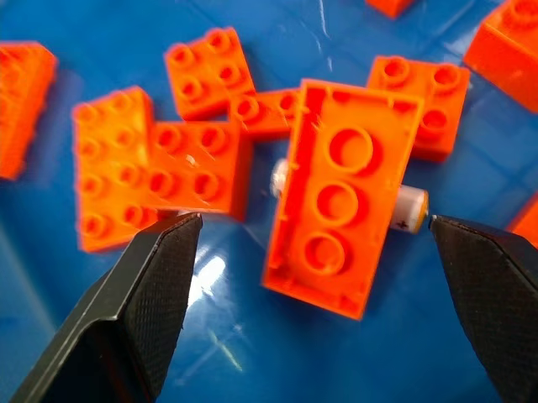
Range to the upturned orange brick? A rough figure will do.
0.10 m
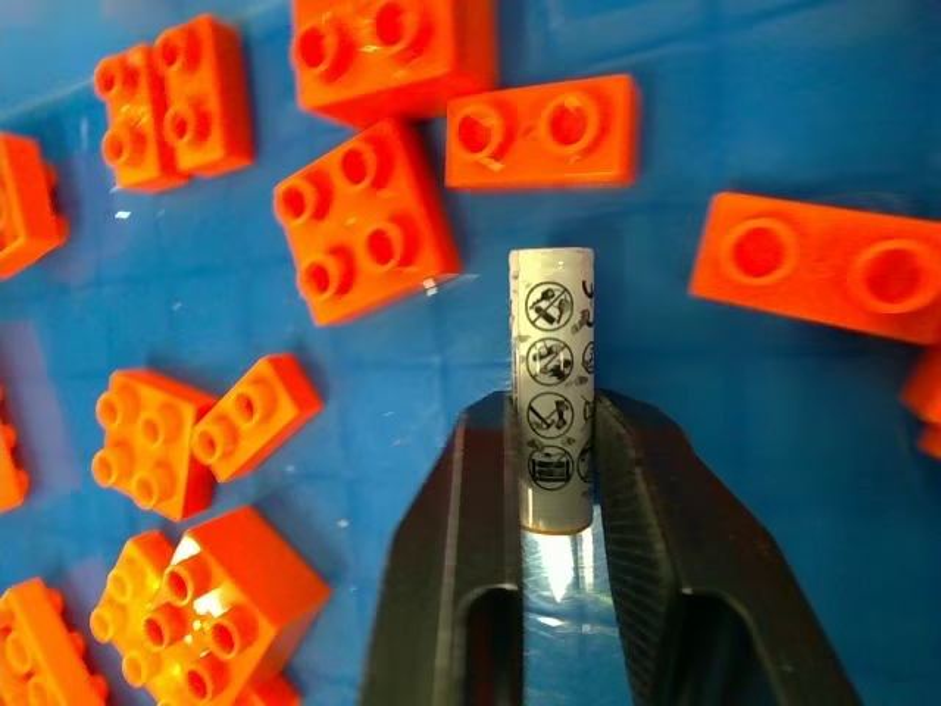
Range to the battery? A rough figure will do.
0.09 m
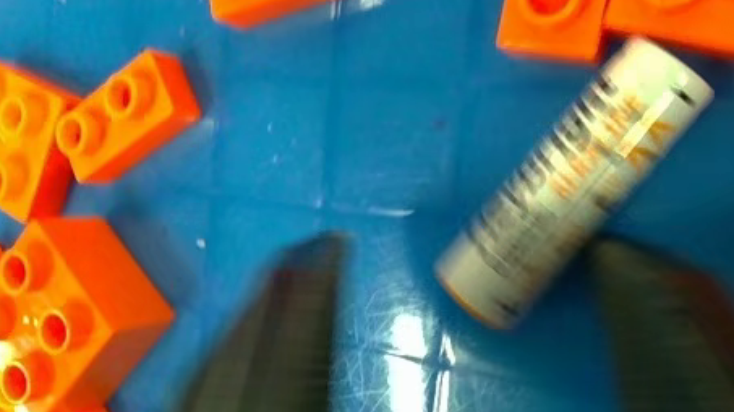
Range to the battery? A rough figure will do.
0.10 m
